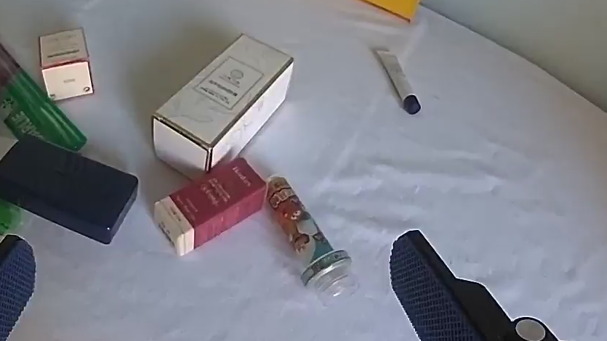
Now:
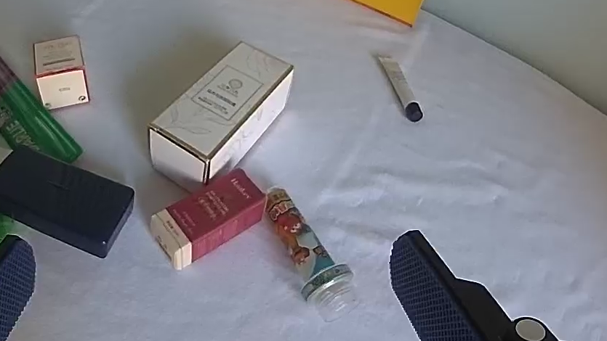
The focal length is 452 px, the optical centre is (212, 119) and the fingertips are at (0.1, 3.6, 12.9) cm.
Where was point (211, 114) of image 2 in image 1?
[213, 103]
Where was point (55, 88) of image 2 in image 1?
[60, 80]
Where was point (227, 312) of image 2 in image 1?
[229, 296]
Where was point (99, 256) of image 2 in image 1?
[103, 242]
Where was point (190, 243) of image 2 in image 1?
[192, 229]
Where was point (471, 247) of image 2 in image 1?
[467, 234]
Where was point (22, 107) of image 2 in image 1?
[28, 98]
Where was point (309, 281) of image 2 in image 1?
[308, 266]
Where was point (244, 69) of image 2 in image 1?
[245, 60]
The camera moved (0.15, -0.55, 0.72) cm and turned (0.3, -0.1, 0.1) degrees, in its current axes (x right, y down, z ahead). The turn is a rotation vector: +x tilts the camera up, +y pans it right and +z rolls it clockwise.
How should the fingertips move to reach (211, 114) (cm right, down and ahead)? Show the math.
In image 1: (213, 103)
Lens distortion: small
Without the rotation = (213, 103) rotated by (-0.3, 0.1, -0.1) degrees = (214, 105)
Parallax in y = 105 - 114 = -9 px, too small to triangulate
Estimated depth ≈ 28.0 cm
Right of the camera = (x - centre x) · depth / focal length = (211 - 212) · 28.0 / 452 = -0.1 cm
Down from the camera = (y - centre y) · depth / focal length = (114 - 119) · 28.0 / 452 = -0.3 cm
Offset = (right, down, depth) - fingertips = (-0.1, -0.3, 28.0) - (0.1, 3.6, 12.9) = (-0.2, -3.9, 15.1) cm
Between the fingers? no
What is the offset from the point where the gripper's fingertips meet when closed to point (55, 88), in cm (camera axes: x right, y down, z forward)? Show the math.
In image 1: (60, 80)
Lens distortion: small
Without the rotation = (60, 80) rotated by (-0.3, 0.1, -0.1) degrees = (61, 83)
Parallax in x = 61 - 55 = 6 px, too small to triangulate
Estimated depth ≈ 33.0 cm
Right of the camera ≈ -12.0 cm
Down from the camera ≈ -2.3 cm
Offset = (right, down, depth) - fingertips = (-12.0, -2.3, 33.0) - (0.1, 3.6, 12.9) = (-12.1, -5.9, 20.1) cm
Between the fingers? no
